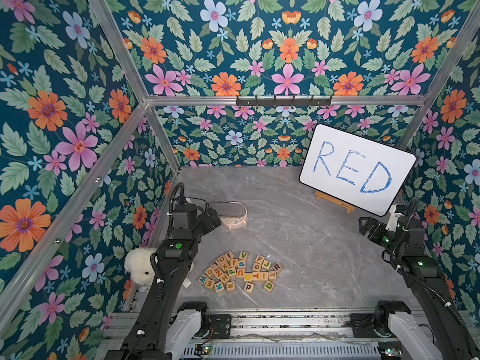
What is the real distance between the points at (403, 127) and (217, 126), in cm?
89.0
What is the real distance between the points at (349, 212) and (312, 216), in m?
0.175
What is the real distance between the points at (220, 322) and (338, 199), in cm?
68.6
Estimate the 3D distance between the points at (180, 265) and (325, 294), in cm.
55.6
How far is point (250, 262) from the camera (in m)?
0.890
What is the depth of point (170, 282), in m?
0.482
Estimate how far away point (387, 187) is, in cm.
92.1
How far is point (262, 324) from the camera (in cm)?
76.6
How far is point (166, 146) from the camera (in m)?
1.135
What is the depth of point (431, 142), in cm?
95.3
